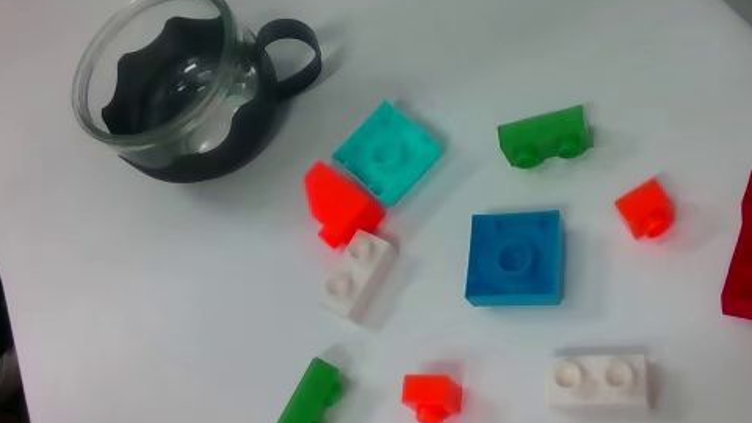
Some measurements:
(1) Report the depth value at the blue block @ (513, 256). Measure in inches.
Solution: 12.9
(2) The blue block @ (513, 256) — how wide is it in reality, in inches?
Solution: 1.3
